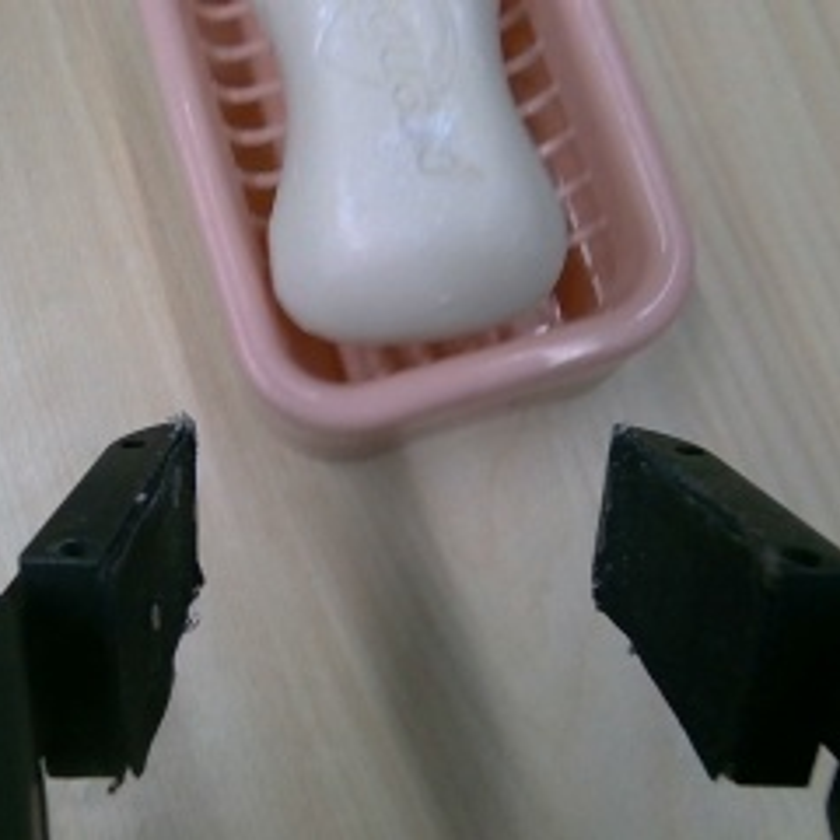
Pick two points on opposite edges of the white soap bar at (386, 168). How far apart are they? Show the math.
True size ~ 4.3 cm
Endpoints: (280, 174), (538, 160)
Size in pixels = sqrt((538 - 280)**2 + (174 - 160)**2) = 258 px
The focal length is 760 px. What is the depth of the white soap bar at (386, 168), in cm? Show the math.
Depth = focal length * true size / size in pixels = 760 * 4.3 / 258 = 12.7 cm
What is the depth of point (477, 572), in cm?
16.0
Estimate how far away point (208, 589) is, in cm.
15.9
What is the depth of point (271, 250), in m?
0.13
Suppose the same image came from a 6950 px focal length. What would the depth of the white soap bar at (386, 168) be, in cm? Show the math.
Depth = focal length * true size / size in pixels = 6950 * 4.3 / 258 = 115.8 cm
